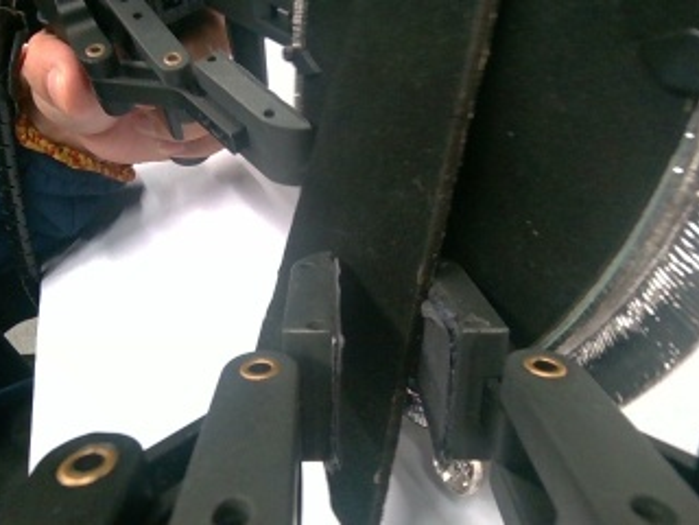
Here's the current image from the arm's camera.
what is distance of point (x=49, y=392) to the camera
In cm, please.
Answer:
About 21.4 centimeters.
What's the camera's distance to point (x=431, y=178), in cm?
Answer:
About 7.8 centimeters.
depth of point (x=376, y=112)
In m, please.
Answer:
About 0.087 meters.
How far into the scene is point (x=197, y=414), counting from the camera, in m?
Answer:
About 0.172 meters.
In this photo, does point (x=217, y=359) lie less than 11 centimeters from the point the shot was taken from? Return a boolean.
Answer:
False
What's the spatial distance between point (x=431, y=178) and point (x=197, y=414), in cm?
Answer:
About 13.6 centimeters.
